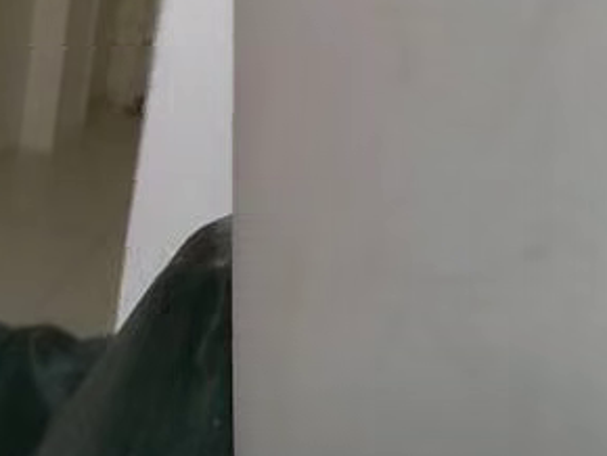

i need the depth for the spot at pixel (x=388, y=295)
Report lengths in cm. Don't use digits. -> six centimetres
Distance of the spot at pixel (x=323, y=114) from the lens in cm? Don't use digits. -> six centimetres
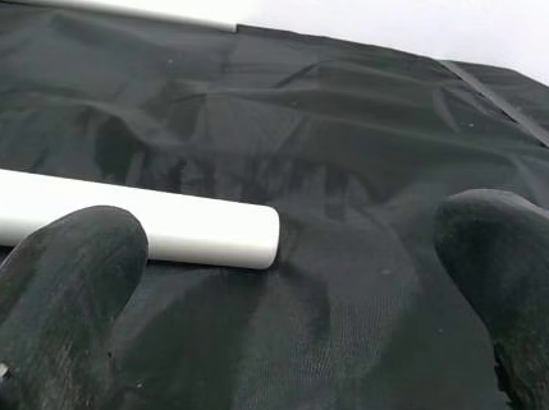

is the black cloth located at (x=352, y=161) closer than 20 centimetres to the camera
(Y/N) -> N
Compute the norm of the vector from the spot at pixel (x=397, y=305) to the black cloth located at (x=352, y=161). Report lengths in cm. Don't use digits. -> twelve centimetres
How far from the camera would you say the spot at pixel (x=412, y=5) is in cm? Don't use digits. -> sixty-three centimetres
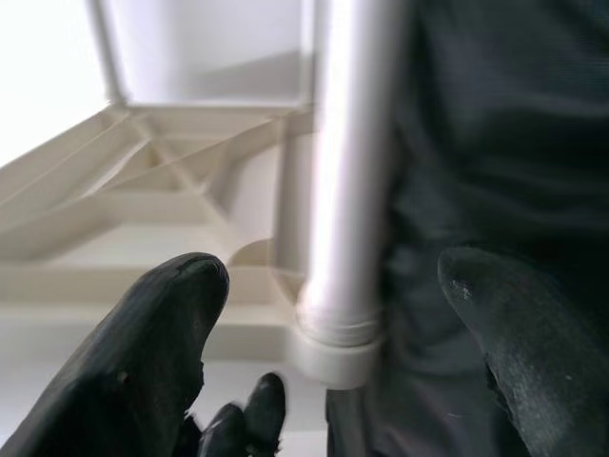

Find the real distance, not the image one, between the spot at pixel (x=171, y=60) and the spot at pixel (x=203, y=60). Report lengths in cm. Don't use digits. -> six centimetres
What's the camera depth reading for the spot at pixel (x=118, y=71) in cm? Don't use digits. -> seventy-eight centimetres
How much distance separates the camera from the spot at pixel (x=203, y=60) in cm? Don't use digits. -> seventy-seven centimetres
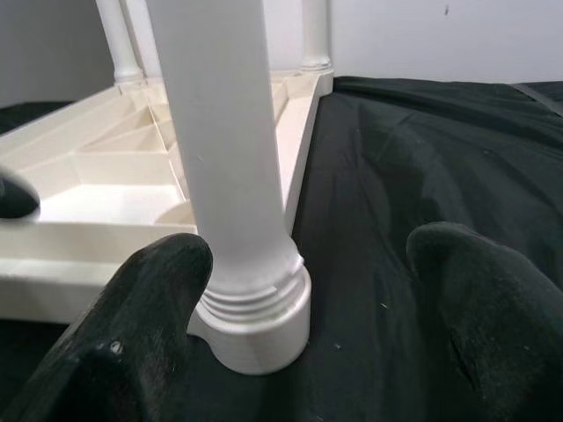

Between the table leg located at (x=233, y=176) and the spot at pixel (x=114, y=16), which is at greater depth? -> the spot at pixel (x=114, y=16)
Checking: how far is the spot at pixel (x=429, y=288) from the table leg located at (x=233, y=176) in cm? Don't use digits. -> eight centimetres
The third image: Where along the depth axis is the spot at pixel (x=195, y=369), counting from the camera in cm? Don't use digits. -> eight centimetres
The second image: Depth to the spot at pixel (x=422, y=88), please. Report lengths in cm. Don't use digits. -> forty-eight centimetres
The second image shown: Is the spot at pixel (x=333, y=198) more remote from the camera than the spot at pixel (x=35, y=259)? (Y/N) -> Y
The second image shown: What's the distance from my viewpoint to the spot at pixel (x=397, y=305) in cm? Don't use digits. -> twenty-two centimetres
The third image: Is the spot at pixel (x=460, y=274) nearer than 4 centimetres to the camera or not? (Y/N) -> N
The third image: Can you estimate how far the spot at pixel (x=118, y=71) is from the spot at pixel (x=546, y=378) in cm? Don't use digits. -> eighty-nine centimetres
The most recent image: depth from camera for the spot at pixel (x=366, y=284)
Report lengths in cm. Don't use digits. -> twenty-two centimetres
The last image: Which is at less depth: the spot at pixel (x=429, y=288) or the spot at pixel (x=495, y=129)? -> the spot at pixel (x=429, y=288)
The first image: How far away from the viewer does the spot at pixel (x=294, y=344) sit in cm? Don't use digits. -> six centimetres
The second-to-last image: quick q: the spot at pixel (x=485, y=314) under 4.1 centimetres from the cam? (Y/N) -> N
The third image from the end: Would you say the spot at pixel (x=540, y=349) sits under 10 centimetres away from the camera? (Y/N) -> Y
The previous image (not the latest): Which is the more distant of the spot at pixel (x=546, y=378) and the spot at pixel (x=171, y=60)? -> the spot at pixel (x=171, y=60)
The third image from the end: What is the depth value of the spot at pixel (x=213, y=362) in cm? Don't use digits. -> eighteen centimetres
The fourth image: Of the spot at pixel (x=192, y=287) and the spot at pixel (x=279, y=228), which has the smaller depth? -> the spot at pixel (x=192, y=287)
